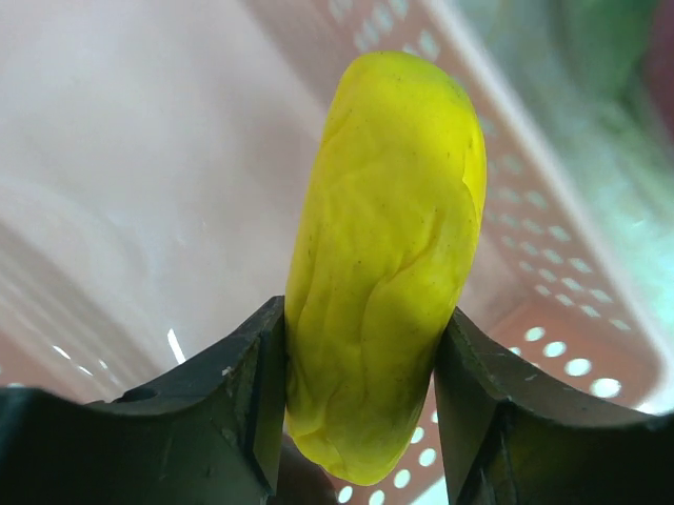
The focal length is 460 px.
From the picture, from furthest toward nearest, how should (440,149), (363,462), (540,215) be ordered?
1. (540,215)
2. (363,462)
3. (440,149)

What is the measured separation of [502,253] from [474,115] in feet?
0.404

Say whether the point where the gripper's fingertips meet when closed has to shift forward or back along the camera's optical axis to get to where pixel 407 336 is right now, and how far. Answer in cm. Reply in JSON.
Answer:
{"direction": "back", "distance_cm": 3.9}

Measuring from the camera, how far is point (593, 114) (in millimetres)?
210

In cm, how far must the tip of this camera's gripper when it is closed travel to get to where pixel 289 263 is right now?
6.7

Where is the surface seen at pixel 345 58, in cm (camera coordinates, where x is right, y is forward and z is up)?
(0.4, 18.8, 8.0)

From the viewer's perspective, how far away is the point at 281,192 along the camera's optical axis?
0.201m

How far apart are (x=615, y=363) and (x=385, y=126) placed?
0.433 ft

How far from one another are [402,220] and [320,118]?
0.355ft

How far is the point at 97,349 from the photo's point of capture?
208mm

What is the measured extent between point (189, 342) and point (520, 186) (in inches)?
6.18

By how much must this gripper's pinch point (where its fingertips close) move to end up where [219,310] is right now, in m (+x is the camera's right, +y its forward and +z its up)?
(-0.061, 0.061, -0.007)

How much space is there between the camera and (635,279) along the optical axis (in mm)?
233

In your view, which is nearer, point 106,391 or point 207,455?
point 207,455

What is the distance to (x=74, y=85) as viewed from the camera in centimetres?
18.3

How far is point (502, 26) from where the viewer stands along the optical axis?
0.646 ft

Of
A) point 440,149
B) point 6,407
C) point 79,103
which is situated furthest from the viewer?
point 79,103

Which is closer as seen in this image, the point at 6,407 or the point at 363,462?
the point at 6,407

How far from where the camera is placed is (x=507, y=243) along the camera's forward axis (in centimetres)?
19.9

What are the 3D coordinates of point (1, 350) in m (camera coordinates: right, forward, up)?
(-0.140, 0.195, -0.041)

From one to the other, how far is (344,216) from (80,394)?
17.4 cm

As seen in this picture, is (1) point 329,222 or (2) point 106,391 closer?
(1) point 329,222

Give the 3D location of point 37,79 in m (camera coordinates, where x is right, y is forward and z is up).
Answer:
(-0.116, 0.181, 0.067)

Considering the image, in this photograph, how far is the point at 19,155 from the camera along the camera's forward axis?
187 mm

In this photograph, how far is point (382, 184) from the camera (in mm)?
101

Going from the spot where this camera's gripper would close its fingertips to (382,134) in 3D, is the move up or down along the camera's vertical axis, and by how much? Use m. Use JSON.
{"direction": "up", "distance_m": 0.045}

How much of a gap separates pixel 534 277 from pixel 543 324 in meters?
0.023
